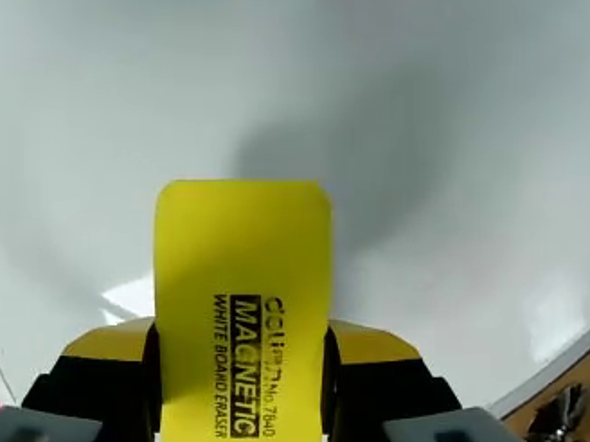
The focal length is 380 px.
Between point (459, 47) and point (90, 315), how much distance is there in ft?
0.81

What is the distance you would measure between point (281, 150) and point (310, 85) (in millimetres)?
35

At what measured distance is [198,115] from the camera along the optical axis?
0.567 ft

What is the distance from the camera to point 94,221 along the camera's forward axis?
0.563 feet

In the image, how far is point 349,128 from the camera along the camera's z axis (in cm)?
17.9

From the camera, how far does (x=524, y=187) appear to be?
7.49 inches

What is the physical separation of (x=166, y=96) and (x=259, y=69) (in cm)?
4.8

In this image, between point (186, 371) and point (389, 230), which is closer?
point (186, 371)

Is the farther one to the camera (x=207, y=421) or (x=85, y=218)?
(x=85, y=218)

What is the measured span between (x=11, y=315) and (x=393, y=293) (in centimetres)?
21.1

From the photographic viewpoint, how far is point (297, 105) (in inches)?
6.95

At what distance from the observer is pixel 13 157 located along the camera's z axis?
0.541 ft

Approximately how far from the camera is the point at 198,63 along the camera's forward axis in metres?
0.17

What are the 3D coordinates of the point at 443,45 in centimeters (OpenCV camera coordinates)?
(8.5, -9.1, 18.1)

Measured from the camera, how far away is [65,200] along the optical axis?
0.17 m

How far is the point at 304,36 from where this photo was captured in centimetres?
17.5

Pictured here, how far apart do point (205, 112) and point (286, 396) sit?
0.13 metres

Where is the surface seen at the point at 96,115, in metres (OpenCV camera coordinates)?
(-0.101, -0.052, 0.168)

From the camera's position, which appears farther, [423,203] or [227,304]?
[423,203]

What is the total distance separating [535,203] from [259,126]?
0.540ft

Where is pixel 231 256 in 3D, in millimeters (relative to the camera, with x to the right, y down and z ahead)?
(-16, 9, 96)
